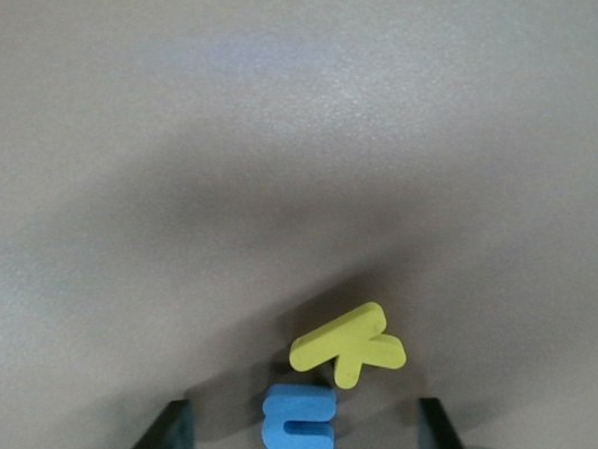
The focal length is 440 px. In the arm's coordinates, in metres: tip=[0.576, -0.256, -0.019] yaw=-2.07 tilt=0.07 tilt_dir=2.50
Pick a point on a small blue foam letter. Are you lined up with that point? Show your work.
Small blue foam letter: pixel (298, 434)
Going straight down, the gripper lands at: (305, 409)
Offset right in the picture ≈ -0.001 m
Offset up in the picture ≈ 0.002 m
Picture right, in the arm's axes = (cos(yaw), sin(yaw)) = (cos(-2.07), sin(-2.07)) = (-0.479, -0.878)
Picture up, in the arm's axes = (-sin(yaw), cos(yaw)) = (0.878, -0.479)
Move = offset right · picture right + offset up · picture up = -0.001 · (-0.479, -0.878) + 0.002 · (0.878, -0.479) = (0.002, 0.000) m
New position = tip + move = (0.576, -0.256) + (0.002, 0.000) = (0.578, -0.256) m
Distance to move = √(0.002² + 0.000²) = 0.002 m
Lined up (within 0.02 m)? 0.002 < 0.02, so yes
